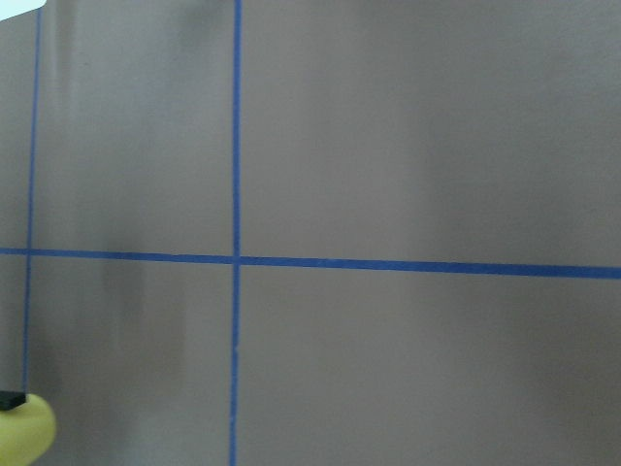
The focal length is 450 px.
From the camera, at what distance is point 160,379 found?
1.874ft

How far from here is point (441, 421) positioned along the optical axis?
0.418 metres

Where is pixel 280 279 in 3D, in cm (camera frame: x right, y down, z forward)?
(-3.3, 5.3, 50.0)

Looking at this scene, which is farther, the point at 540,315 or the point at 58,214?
the point at 58,214

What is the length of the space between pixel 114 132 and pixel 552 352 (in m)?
0.597

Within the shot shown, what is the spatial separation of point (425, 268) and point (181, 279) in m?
0.304

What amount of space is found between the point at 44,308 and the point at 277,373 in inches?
16.38

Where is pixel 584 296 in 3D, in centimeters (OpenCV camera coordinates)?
(22.9, 5.4, 37.3)

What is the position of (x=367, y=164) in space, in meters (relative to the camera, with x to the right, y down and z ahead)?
(0.058, -0.069, 0.463)

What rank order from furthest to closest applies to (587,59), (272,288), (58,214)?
(58,214) > (272,288) > (587,59)

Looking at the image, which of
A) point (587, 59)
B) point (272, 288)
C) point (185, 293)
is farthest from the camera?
point (185, 293)

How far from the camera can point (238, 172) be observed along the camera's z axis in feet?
1.753

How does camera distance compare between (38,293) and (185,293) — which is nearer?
(185,293)

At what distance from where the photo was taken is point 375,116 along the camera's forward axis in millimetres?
462

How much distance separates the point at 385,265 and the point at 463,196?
0.327 ft

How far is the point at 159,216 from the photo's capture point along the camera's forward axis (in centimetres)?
58.6

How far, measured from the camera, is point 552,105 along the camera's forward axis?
0.391 metres

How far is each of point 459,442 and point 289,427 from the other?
0.582 ft

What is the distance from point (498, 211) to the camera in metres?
0.406

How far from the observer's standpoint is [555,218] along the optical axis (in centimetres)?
38.5

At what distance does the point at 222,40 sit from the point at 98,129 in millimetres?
237

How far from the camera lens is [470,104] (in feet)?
1.382

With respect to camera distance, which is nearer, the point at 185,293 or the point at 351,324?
the point at 351,324
